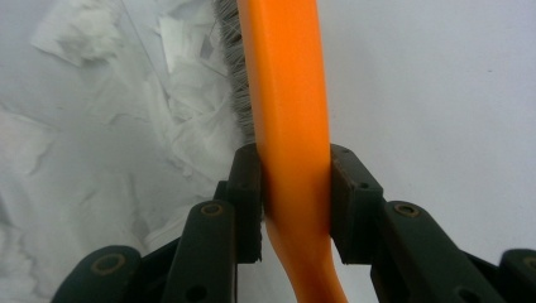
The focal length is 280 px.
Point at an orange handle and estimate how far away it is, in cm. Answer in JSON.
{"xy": [280, 28], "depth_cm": 7.8}
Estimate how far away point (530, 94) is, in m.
0.186
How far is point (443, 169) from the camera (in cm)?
17.6
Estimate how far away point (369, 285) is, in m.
0.164
